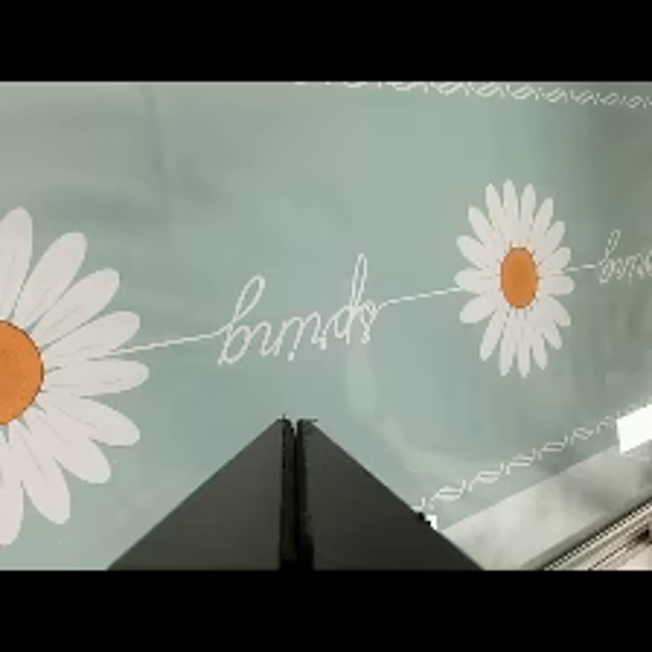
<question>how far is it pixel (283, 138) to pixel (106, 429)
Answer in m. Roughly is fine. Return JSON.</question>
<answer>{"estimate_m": 0.15}</answer>
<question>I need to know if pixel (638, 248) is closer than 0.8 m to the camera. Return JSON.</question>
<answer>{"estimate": true}</answer>
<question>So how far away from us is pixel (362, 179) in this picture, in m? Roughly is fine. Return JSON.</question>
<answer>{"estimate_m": 0.35}</answer>
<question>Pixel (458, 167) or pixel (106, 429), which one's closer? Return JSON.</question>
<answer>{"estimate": "pixel (106, 429)"}</answer>
